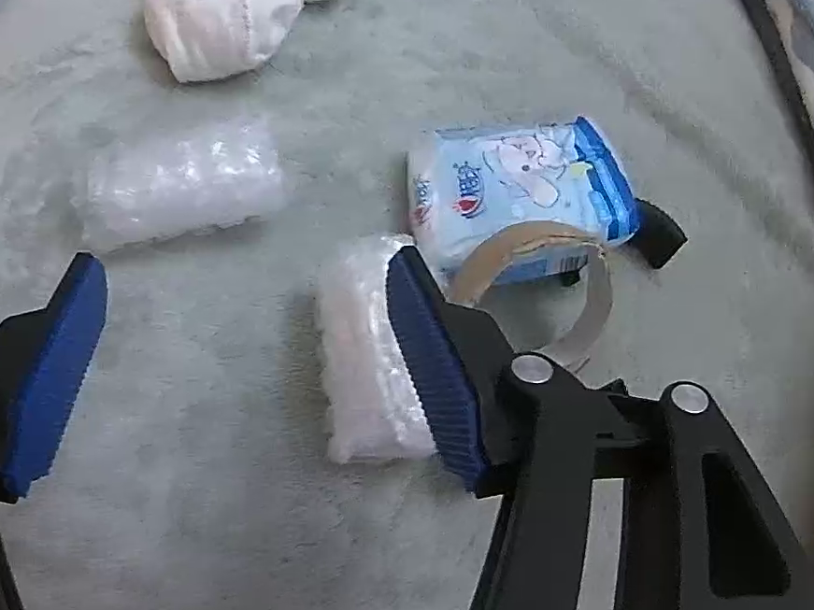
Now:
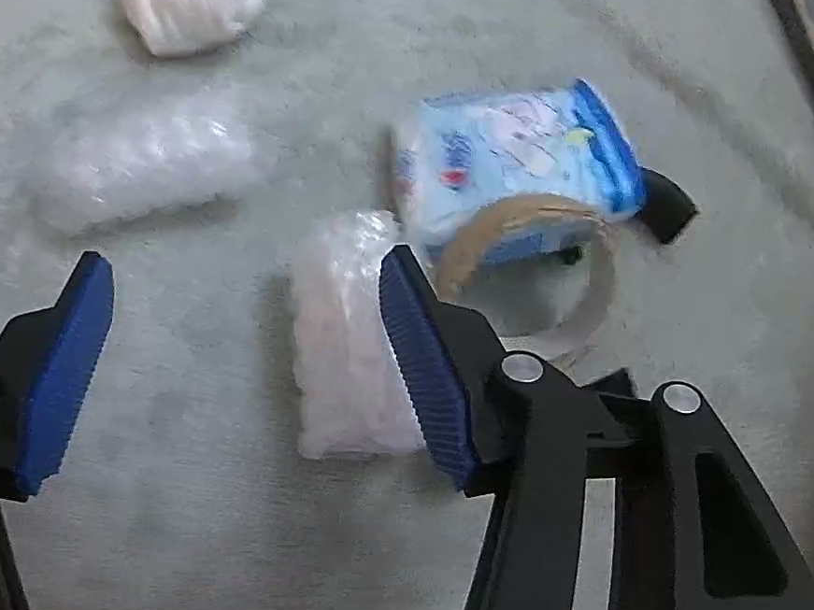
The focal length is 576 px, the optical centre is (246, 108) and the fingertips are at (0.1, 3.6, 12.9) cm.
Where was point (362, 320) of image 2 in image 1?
[388, 335]
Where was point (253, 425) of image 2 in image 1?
[280, 432]
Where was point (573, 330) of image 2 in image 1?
[572, 344]
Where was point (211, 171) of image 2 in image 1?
[242, 196]
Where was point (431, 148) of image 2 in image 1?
[444, 177]
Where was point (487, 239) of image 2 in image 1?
[497, 263]
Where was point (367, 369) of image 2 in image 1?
[392, 379]
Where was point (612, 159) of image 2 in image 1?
[610, 190]
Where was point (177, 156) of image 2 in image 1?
[212, 181]
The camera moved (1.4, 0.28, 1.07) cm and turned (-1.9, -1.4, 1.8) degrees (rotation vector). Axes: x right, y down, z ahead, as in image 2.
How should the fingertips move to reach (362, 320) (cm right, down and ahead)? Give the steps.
In image 1: (388, 335)
Lens distortion: too large to triangulate
Depth ≈ 12.8 cm
Right of the camera ≈ 2.8 cm
Down from the camera ≈ 5.0 cm
Offset = (right, down, depth) - fingertips = (2.8, 5.0, 12.8) - (0.1, 3.6, 12.9) = (2.7, 1.4, -0.1) cm
Between the fingers? maybe
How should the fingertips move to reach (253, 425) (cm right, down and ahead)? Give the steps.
In image 1: (280, 432)
Lens distortion: too large to triangulate
Depth ≈ 13.5 cm
Right of the camera ≈ 0.2 cm
Down from the camera ≈ 8.3 cm
Offset = (right, down, depth) - fingertips = (0.2, 8.3, 13.5) - (0.1, 3.6, 12.9) = (0.1, 4.7, 0.6) cm
Between the fingers? no
